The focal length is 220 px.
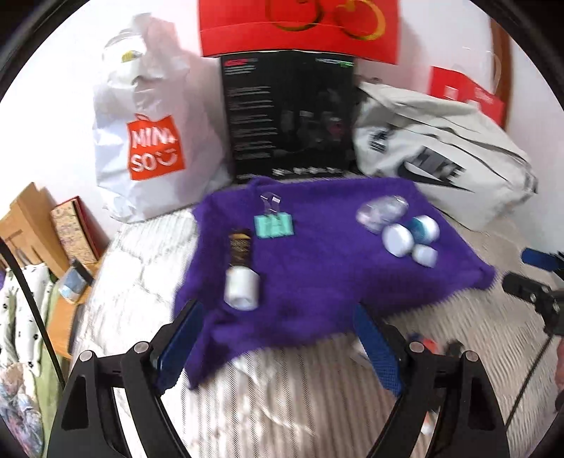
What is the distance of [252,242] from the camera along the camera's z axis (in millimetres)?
266

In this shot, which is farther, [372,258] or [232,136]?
[232,136]

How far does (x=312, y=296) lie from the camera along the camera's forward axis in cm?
21.3

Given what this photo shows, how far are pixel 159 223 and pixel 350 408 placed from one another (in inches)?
13.92

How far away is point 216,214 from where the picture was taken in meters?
0.276

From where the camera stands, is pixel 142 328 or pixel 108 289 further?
pixel 108 289

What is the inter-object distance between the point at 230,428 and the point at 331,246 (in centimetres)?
22.4

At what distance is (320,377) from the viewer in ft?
0.521

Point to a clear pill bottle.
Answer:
[381,211]

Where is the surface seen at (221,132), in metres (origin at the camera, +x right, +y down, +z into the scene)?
(-0.093, -0.182, 0.309)

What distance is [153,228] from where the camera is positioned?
0.305 m

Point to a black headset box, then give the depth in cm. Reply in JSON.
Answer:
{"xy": [289, 116], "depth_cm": 29.4}

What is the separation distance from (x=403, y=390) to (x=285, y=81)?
35.3cm

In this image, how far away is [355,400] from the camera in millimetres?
140

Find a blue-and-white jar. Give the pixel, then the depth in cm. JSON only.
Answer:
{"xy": [424, 229], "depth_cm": 22.8}

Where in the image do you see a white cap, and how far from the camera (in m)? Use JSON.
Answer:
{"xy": [241, 271], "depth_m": 0.204}

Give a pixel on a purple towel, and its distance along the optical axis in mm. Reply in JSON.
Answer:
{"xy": [317, 267], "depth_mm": 237}

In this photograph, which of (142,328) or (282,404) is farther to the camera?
(142,328)

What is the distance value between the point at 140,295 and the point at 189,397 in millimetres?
139

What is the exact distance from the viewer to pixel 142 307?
21.0cm

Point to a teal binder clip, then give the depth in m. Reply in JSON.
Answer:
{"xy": [274, 223], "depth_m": 0.268}

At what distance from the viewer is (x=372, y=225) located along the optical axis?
26.3 cm

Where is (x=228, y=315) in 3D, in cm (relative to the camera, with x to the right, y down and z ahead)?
(-4.8, 6.7, 19.4)
